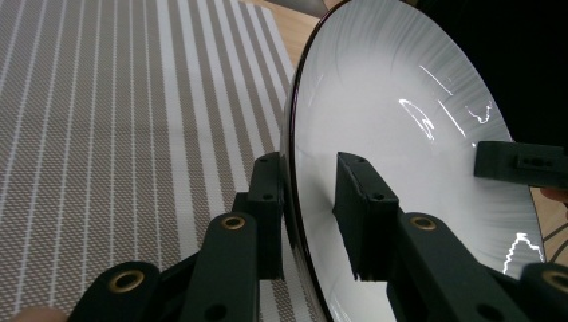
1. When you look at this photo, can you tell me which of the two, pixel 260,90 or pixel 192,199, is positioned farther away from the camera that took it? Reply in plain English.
Between pixel 260,90 and pixel 192,199, the one lying at greater depth is pixel 260,90.
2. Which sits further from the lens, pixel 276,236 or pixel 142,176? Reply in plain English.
Between pixel 276,236 and pixel 142,176, the one that lies farther from the camera is pixel 142,176.
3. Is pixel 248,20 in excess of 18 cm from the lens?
Yes.
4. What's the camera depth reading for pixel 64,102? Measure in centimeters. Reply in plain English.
Pixel 64,102 is at a depth of 19.9 cm.
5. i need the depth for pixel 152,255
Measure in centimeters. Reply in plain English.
The scene depth at pixel 152,255 is 17.4 cm.
